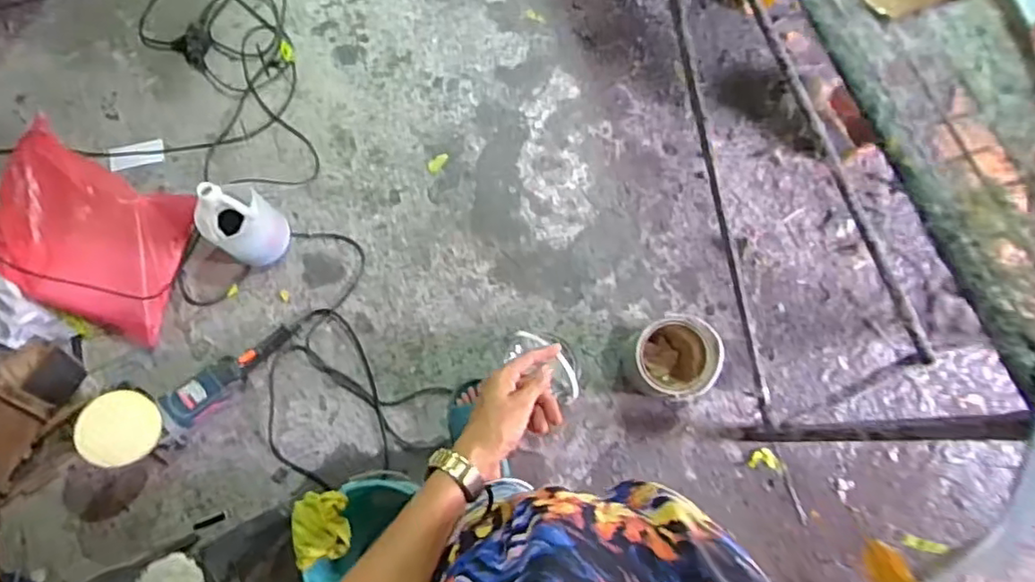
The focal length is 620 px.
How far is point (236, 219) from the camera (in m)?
1.350
